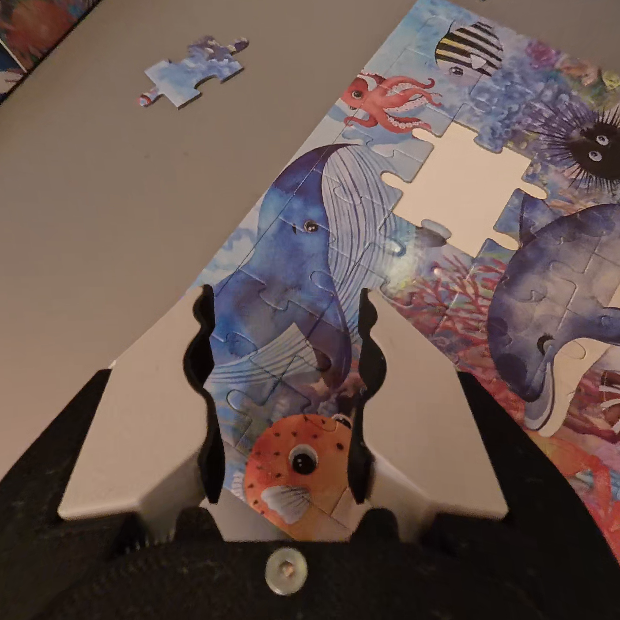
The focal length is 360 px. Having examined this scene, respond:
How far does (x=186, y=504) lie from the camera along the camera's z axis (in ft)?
0.21

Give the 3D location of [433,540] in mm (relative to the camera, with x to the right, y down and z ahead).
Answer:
(22, 41, 62)

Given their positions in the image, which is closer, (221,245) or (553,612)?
(553,612)

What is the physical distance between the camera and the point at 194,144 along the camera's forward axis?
196 mm

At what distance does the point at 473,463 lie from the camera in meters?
0.07

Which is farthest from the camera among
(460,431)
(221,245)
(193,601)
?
(221,245)

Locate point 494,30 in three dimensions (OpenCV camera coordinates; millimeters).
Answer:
(112, -169, 234)

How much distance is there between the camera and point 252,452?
0.14 m

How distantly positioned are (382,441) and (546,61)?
0.26 metres

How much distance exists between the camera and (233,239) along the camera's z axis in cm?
17.8

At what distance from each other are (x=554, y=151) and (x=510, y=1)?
0.375 feet

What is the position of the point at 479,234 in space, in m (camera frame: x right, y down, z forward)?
(0.084, -0.037, 0.186)

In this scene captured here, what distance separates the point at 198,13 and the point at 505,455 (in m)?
0.28

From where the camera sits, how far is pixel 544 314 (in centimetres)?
17.3

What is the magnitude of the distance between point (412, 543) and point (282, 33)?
26.7 cm

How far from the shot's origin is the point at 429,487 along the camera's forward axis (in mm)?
65

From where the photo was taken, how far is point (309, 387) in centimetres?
15.5

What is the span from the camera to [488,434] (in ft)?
0.25

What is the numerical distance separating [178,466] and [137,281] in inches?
4.93

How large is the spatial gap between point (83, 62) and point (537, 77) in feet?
0.87

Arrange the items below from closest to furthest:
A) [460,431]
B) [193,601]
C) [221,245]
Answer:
[193,601], [460,431], [221,245]

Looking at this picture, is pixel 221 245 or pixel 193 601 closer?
pixel 193 601
